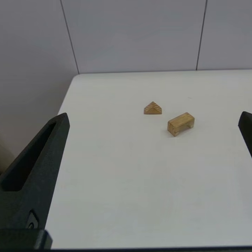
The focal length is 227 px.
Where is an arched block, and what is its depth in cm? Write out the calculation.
Position in the image: (180, 124)
Edges: (167, 130), (194, 117)
Span in pixels = √((194 - 167)² + (130 - 117)²) = 30 px
Physical span ≈ 7.0 cm
Distance = focal length · physical span / span in pixels = 227 · 7.0 / 30 = 53.0 cm
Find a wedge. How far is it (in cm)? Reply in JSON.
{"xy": [153, 108], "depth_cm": 59.8}
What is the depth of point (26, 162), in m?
0.09
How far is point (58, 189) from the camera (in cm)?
44.3
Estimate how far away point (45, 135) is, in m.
0.10
